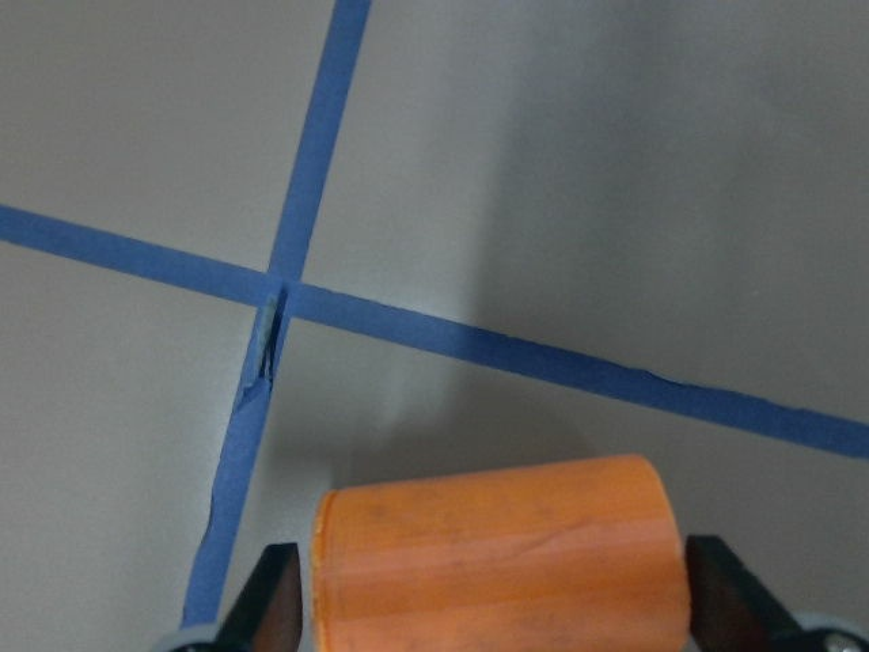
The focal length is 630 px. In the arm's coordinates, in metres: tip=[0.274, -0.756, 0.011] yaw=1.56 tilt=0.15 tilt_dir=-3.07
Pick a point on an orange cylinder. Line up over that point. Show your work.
Orange cylinder: at (497, 535)
Going straight down, the gripper lands at: (487, 554)
Error right in the picture ≈ 0.002 m
Error up in the picture ≈ 0.011 m
Picture right, in the arm's axes = (cos(yaw), sin(yaw)) = (cos(1.56), sin(1.56)) = (0.011, 1.000)
Picture up, in the arm's axes = (-sin(yaw), cos(yaw)) = (-1.000, 0.011)
Move = error right * picture right + error up * picture up = 0.002 * (0.011, 1.000) + 0.011 * (-1.000, 0.011) = (-0.011, 0.002) m
New position = tip + move = (0.274, -0.756) + (-0.011, 0.002) = (0.263, -0.754) m
Length of the move = sqrt((-0.011)^2 + 0.002^2) = 0.011 m
Lined up before moving (within 0.02 m)? 0.011 < 0.02, so yes
